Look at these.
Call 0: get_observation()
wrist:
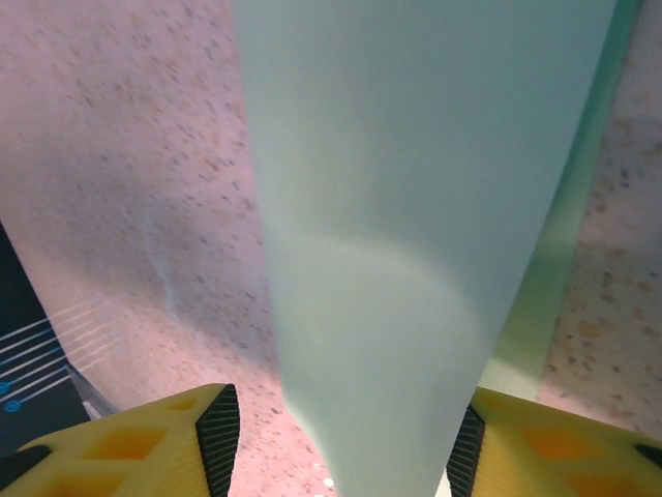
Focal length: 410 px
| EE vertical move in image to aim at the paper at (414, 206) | Up. |
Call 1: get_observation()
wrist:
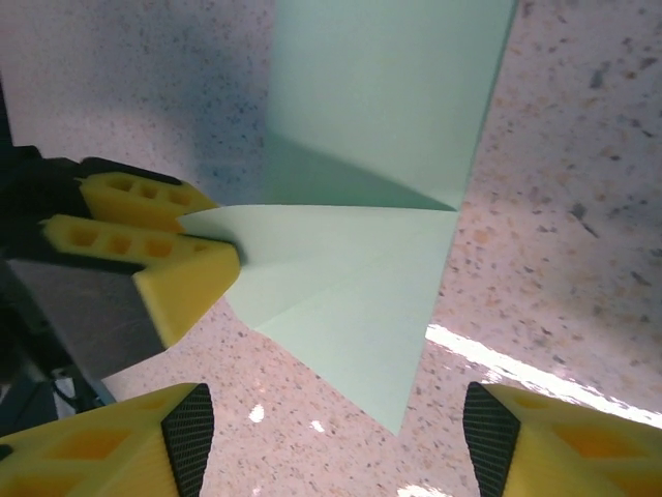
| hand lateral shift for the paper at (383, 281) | Right by 1.7 centimeters. |
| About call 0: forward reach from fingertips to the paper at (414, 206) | 2.6 centimeters. |
